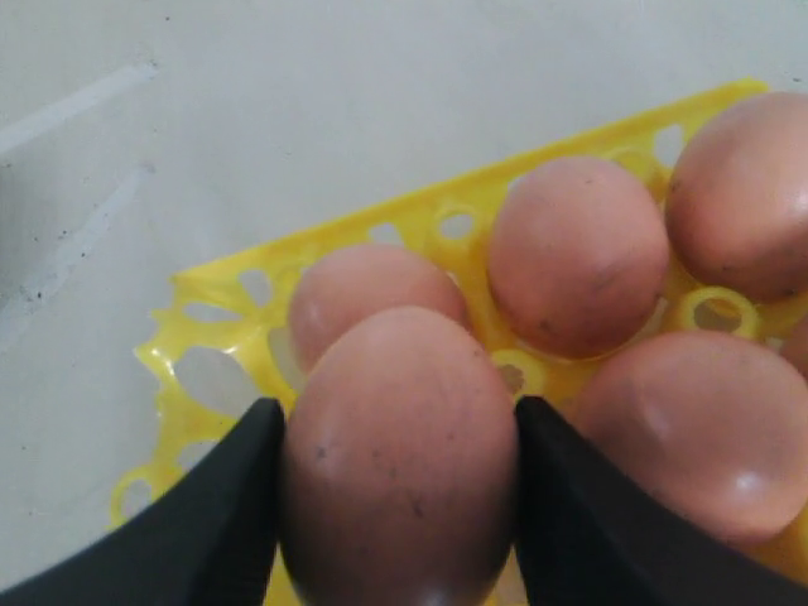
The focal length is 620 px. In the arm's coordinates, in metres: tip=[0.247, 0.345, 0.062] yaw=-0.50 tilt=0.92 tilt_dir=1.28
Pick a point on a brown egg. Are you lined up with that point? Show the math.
Brown egg: pixel (402, 451)
Going straight down, the gripper lands at: (399, 441)
Gap right in the picture ≈ 0.008 m
Gap up in the picture ≈ -0.010 m
Picture right, in the arm's axes = (cos(yaw), sin(yaw)) = (cos(-0.50), sin(-0.50)) = (0.878, -0.479)
Picture up, in the arm's axes = (-sin(yaw), cos(yaw)) = (0.479, 0.878)
Move = gap right × picture right + gap up × picture up = 0.008 × (0.878, -0.479) + (-0.010) × (0.479, 0.878) = (0.002, -0.013) m
Target = tip + move = (0.247, 0.345) + (0.002, -0.013) = (0.249, 0.332) m
Distance to move = √(0.002² + (-0.013)²) = 0.013 m
Lined up (within 0.02 m)? 0.013 < 0.02, so yes
